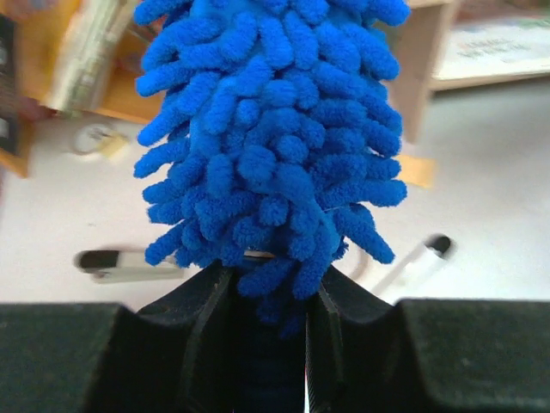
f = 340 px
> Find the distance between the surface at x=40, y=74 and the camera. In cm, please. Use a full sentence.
The distance between the lens and the surface at x=40, y=74 is 57.3 cm.
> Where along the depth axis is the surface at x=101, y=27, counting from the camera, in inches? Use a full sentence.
The z-distance from the camera to the surface at x=101, y=27 is 17.5 in.
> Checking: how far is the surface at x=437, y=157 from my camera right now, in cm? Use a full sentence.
The distance from the camera to the surface at x=437, y=157 is 54.6 cm.
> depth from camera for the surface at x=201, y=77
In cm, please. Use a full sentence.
In camera coordinates, the surface at x=201, y=77 has a depth of 9.9 cm.
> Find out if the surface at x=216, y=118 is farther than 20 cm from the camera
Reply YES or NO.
NO
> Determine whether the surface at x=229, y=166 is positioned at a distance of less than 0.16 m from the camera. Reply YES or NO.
YES
